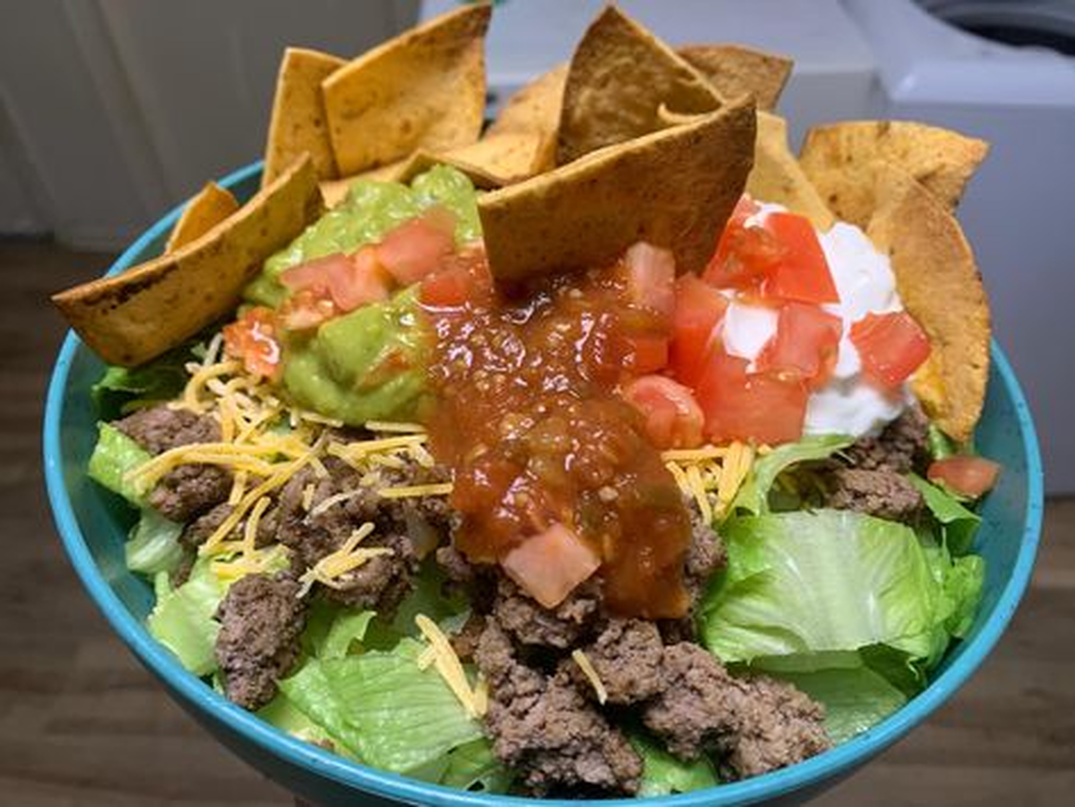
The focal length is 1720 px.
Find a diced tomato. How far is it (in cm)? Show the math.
Pixel: (694, 326)
Edges: (685, 383), (701, 280)
Size in pixels = √((701 - 685)² + (383 - 280)²) = 104 px
True size ≈ 2.1 cm
Depth = focal length · true size / size in pixels = 1720 · 2.1 / 104 = 34.7 cm
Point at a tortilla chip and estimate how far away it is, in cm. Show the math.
Pixel: (935, 296)
Edges: (896, 167), (973, 430)
Size in pixels = √((973 - 896)² + (430 - 167)²) = 274 px
True size ≈ 5.8 cm
Depth = focal length · true size / size in pixels = 1720 · 5.8 / 274 = 36.4 cm
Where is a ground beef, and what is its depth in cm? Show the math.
Pixel: (732, 714)
Edges: (662, 692), (826, 746)
Size in pixels = √((826 - 662)² + (746 - 692)²) = 173 px
True size ≈ 3.1 cm
Depth = focal length · true size / size in pixels = 1720 · 3.1 / 173 = 30.8 cm
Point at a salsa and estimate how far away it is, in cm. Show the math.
Pixel: (555, 430)
Edges: (478, 253), (632, 612)
Size in pixels = √((632 - 478)² + (612 - 253)²) = 391 px
True size ≈ 7.2 cm
Depth = focal length · true size / size in pixels = 1720 · 7.2 / 391 = 31.7 cm
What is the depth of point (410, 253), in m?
0.354
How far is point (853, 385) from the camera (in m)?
0.348
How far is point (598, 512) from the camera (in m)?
0.308
